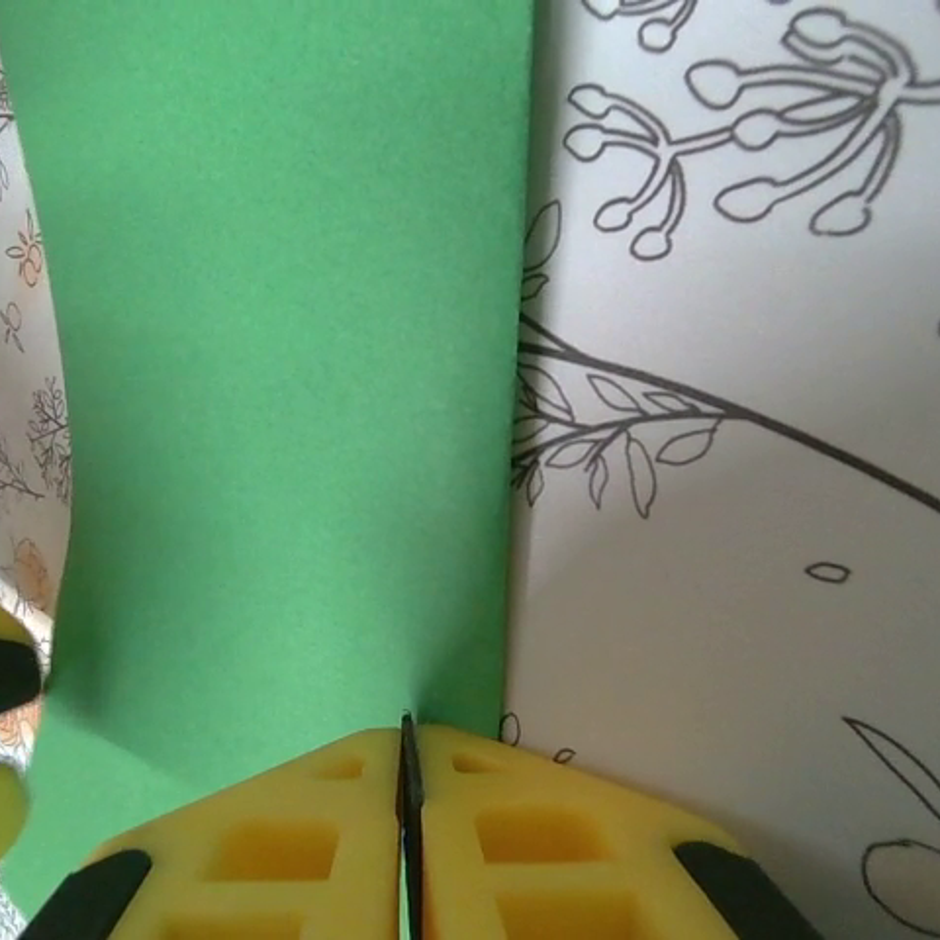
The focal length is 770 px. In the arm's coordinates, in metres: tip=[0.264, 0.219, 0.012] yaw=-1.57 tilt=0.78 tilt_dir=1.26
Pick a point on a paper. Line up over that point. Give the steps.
Paper: pixel (277, 353)
Where the gripper would land: (415, 756)
Gap right in the picture ≈ -0.020 m
Gap up in the picture ≈ 0.048 m
Picture right, in the arm's axes = (cos(yaw), sin(yaw)) = (cos(-1.57), sin(-1.57)) = (0.001, -1.000)
Picture up, in the arm's axes = (-sin(yaw), cos(yaw)) = (1.000, 0.001)
Move = gap right × picture right + gap up × picture up = -0.020 × (0.001, -1.000) + 0.048 × (1.000, 0.001) = (0.048, 0.020) m
Target = tip + move = (0.264, 0.219) + (0.048, 0.020) = (0.312, 0.239) m
Distance to move = √(0.048² + 0.020²) = 0.052 m
Lined up before the move (within 0.02 m)? 0.052 ≥ 0.02, so no
